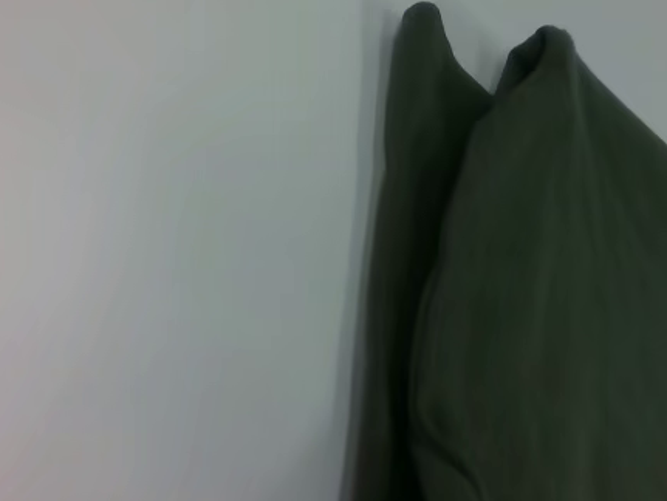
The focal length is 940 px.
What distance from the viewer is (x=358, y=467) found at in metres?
0.219

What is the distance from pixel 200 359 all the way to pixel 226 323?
1.2 centimetres

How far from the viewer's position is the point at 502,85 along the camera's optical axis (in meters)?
0.320

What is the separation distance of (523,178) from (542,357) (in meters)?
0.056

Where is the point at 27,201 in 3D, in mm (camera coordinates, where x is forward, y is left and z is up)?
(189, 61, 10)

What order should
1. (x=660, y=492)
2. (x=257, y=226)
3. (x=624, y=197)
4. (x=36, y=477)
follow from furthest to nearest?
(x=624, y=197) → (x=660, y=492) → (x=257, y=226) → (x=36, y=477)

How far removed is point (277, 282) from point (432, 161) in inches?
3.00

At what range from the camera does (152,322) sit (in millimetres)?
197

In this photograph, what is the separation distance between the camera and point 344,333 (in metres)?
0.234

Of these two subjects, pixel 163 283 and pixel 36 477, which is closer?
pixel 36 477

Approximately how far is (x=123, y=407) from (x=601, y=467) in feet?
0.487

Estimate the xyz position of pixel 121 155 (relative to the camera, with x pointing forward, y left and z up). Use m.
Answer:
(0.211, 0.047, 0.021)

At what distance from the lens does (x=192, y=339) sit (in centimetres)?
20.2

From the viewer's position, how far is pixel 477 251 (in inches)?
10.15

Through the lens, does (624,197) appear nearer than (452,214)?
No

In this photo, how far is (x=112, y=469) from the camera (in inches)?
7.01

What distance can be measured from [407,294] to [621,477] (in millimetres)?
90

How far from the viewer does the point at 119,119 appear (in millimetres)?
215

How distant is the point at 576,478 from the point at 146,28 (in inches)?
6.44

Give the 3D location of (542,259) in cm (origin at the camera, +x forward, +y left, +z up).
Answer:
(27.5, -6.1, -0.2)

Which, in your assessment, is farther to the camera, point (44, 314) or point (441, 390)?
point (441, 390)

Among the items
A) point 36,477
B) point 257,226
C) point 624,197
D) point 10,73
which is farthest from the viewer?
point 624,197

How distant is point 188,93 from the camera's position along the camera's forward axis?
233 mm
